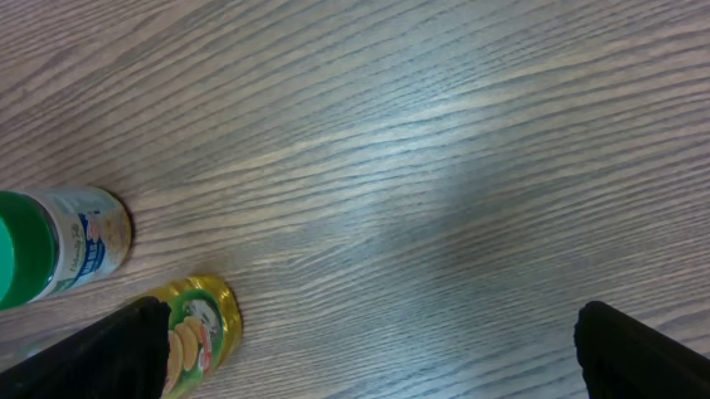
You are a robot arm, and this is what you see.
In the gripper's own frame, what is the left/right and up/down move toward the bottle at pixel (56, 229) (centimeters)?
18.6 centimeters left, 5.5 centimeters down
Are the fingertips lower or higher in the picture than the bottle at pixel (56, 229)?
lower
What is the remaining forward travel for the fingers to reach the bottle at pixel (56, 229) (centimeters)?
12.2 centimeters
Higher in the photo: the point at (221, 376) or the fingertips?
the fingertips
